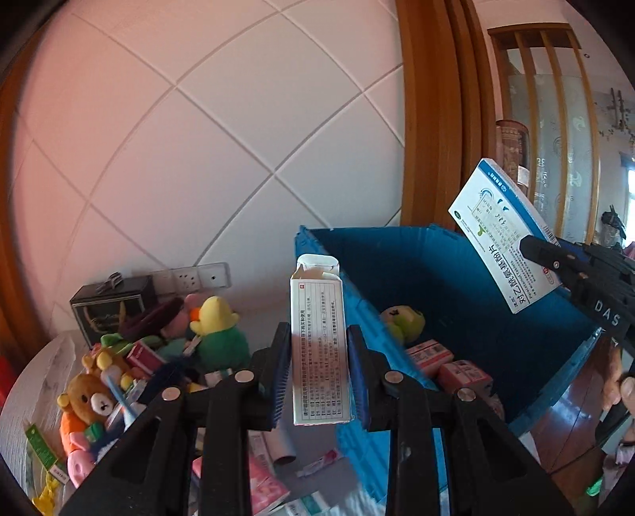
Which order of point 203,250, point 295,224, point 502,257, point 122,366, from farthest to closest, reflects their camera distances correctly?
1. point 295,224
2. point 203,250
3. point 122,366
4. point 502,257

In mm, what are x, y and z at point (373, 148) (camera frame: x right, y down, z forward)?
(194, -411, 742)

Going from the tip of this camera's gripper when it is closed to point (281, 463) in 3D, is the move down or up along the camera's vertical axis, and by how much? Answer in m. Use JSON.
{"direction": "down", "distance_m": 0.302}

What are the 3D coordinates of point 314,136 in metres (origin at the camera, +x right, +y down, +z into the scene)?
(-0.004, -0.403, 0.665)

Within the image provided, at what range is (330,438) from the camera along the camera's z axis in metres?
0.378

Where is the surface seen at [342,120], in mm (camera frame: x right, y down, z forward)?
(85, -472, 673)

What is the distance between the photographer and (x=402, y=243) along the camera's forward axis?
663mm

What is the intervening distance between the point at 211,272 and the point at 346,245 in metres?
0.411

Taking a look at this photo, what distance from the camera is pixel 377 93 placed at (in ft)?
2.184

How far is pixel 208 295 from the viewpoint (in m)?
0.716

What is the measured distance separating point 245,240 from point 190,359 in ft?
1.269

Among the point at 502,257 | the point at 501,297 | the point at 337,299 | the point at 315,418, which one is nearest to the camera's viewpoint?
the point at 315,418

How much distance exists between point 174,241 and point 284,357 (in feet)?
2.233

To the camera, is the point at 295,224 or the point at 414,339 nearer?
the point at 414,339

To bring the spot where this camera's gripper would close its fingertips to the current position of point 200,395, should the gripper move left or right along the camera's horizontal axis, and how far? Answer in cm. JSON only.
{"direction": "left", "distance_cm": 3.9}

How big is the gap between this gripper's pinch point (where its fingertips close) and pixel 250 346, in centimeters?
55.3

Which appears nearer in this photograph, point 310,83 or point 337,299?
point 337,299

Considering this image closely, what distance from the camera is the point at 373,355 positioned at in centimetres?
9.2

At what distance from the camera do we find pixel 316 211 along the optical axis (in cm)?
75.9

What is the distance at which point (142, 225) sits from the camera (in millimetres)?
575

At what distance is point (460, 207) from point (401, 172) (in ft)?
2.421

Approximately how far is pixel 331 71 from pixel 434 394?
85.3cm

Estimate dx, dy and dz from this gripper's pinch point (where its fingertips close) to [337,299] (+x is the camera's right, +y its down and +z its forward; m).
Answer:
(0.011, -0.020, -0.011)

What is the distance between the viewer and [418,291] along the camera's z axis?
28.07 inches

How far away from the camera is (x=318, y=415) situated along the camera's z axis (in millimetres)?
94

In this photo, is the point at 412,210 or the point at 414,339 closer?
the point at 414,339

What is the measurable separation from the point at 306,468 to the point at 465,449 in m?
0.400
